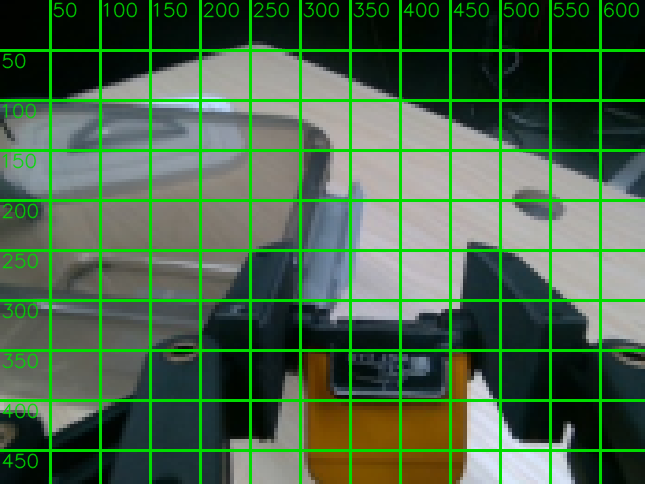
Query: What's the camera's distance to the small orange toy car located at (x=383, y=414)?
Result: 8.6cm.
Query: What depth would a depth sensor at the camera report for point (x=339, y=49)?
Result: 160.1cm.
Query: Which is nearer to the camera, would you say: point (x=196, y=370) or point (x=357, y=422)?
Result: Point (x=196, y=370).
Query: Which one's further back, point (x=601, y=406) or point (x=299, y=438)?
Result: Point (x=299, y=438).
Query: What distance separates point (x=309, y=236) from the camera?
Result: 20.6cm.
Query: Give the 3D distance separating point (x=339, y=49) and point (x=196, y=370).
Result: 170.2cm.
